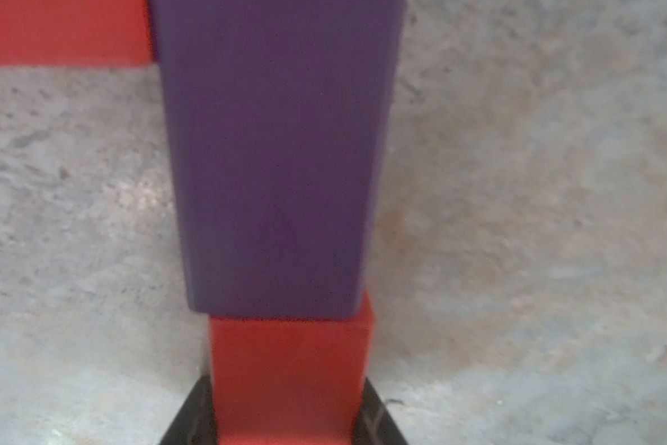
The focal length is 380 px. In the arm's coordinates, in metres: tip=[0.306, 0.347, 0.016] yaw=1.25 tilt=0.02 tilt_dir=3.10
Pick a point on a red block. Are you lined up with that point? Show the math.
Red block: pixel (287, 369)
Spot straight below the gripper: (284, 387)
Error right in the picture ≈ 0.000 m
Error up in the picture ≈ 0.024 m
Picture right, in the arm's axes = (cos(yaw), sin(yaw)) = (cos(1.25), sin(1.25)) = (0.315, 0.949)
Picture up, in the arm's axes = (-sin(yaw), cos(yaw)) = (-0.949, 0.315)
Move = error right × picture right + error up × picture up = 0.000 × (0.315, 0.949) + 0.024 × (-0.949, 0.315) = (-0.023, 0.008) m
New position = tip + move = (0.306, 0.347) + (-0.023, 0.008) = (0.283, 0.355) m
Distance to move = √((-0.023)² + 0.008²) = 0.024 m
Lined up (within 0.02 m)? 0.024 ≥ 0.02, so no
